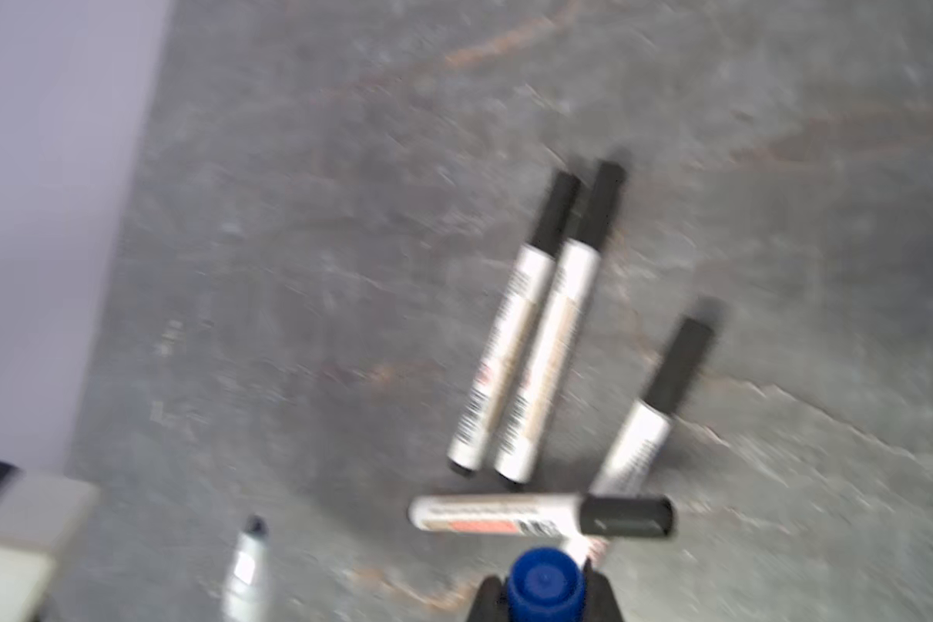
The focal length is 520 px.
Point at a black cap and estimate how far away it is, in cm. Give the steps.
Pixel: (616, 517)
Endpoints: (578, 516), (674, 517)
Size in pixels = sqrt((674 - 578)^2 + (517 - 516)^2) = 96 px
True size: about 3.4 cm
Depth = focal length * true size / size in pixels = 520 * 3.4 / 96 = 18.4 cm
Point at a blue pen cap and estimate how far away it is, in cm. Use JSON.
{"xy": [544, 585], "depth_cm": 8.6}
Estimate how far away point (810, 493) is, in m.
0.174
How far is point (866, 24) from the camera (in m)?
0.181
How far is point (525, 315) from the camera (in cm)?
23.0
